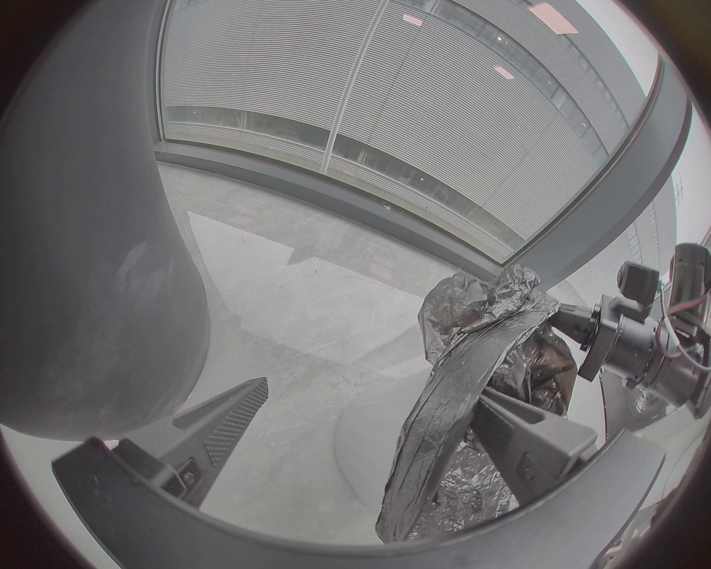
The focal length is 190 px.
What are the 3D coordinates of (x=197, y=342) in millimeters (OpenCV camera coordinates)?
(-209, 75, 204)

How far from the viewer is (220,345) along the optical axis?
0.26 m

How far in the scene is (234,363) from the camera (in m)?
0.25

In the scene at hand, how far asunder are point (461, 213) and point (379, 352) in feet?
1.57

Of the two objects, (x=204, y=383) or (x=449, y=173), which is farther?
(x=449, y=173)

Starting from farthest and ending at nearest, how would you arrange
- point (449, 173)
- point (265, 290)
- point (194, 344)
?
point (449, 173) → point (265, 290) → point (194, 344)

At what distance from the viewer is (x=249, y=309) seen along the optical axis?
0.987 ft

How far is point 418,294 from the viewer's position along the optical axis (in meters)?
0.45

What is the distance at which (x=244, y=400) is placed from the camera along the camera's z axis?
7.0cm

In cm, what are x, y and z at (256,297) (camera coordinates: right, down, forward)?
(-17.5, 2.2, 31.5)

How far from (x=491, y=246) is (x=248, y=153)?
845mm

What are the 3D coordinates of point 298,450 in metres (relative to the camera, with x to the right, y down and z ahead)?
(-0.083, 0.239, 0.221)

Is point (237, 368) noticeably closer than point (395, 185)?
Yes

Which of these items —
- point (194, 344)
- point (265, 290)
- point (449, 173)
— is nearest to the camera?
point (194, 344)

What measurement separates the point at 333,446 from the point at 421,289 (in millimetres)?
374

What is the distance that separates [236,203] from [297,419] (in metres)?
0.47

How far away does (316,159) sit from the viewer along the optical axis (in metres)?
0.47

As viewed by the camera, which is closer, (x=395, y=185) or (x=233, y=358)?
(x=233, y=358)

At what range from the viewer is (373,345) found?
34.6 cm

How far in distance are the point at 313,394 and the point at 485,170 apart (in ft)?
2.12

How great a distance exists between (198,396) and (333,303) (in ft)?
0.90

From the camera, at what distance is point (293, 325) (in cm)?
31.5

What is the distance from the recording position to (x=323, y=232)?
44.5 centimetres
